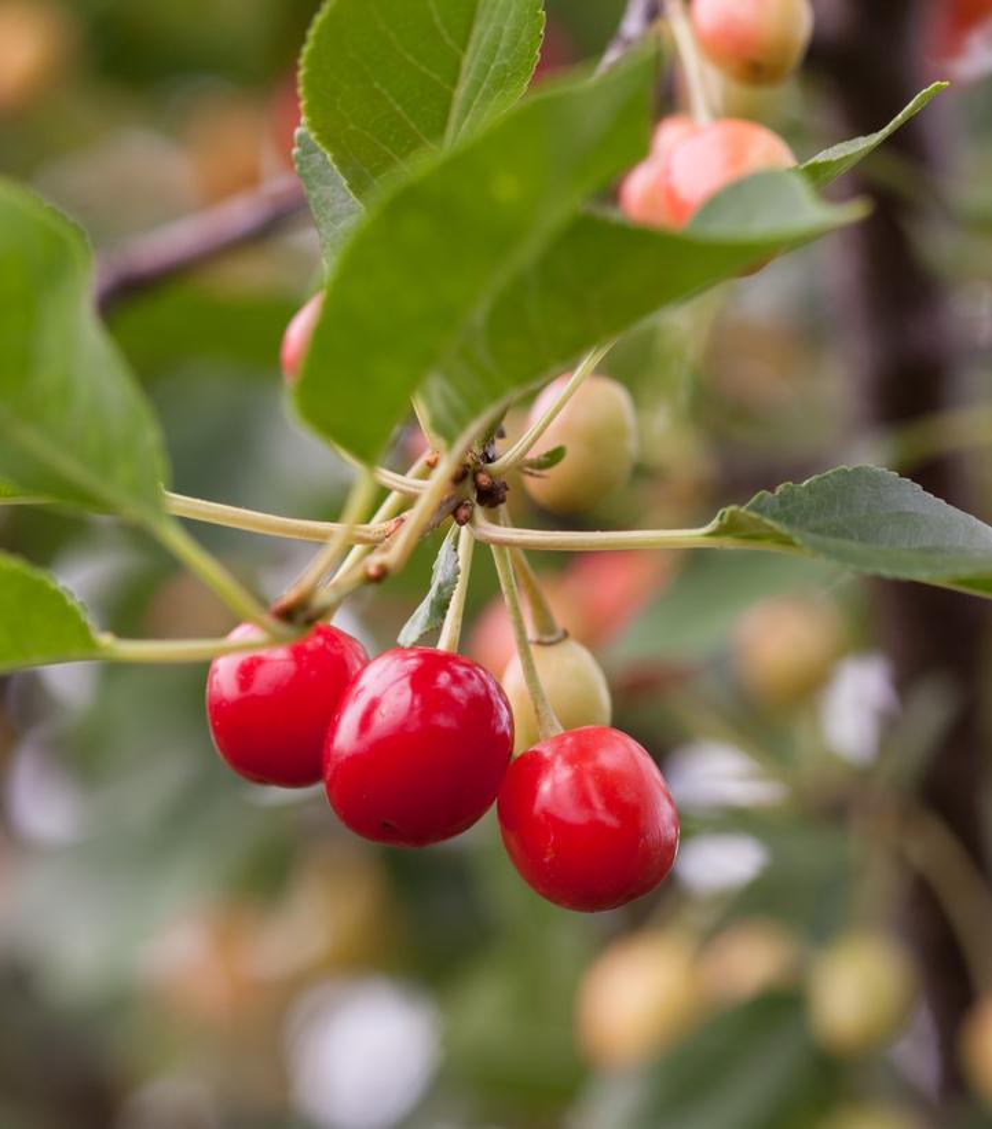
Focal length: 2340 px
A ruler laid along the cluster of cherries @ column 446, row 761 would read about 1.9 in.
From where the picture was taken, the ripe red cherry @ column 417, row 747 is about 8.8 in away.
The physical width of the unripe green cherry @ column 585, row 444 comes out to 0.5 in.
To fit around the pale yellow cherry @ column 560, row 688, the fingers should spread 0.4 in.
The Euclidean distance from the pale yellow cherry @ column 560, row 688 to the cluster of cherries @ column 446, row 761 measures 1.2 in.
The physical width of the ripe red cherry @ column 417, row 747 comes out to 0.8 in.
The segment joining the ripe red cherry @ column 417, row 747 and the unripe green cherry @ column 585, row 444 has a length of 2.1 in.
